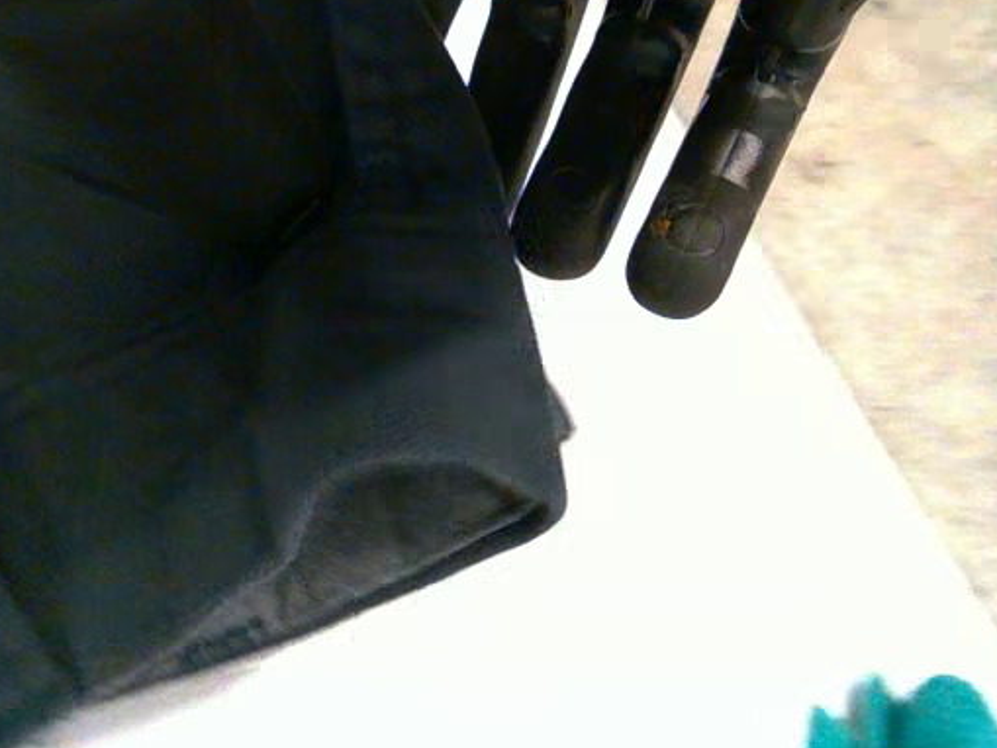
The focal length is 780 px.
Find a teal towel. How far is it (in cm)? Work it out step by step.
Pixel: (939, 731)
Endpoints: (811, 723), (996, 723)
Apparent size = 996 - 811 = 185 px
Physical size ~ 8.1 cm
Depth = focal length * physical size / apparent size = 780 * 8.1 / 185 = 34.2 cm
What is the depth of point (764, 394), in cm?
49.2
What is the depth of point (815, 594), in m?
0.41
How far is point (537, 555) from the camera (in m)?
0.28
